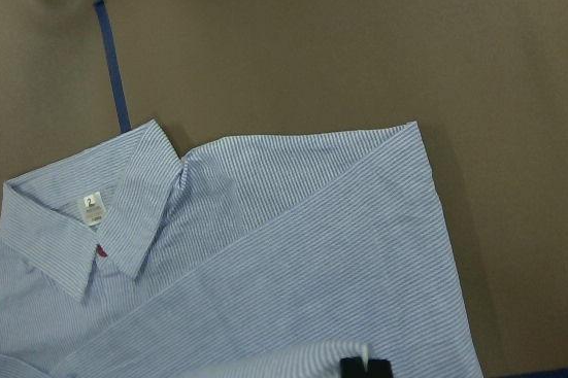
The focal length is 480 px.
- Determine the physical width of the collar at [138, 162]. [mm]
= 103
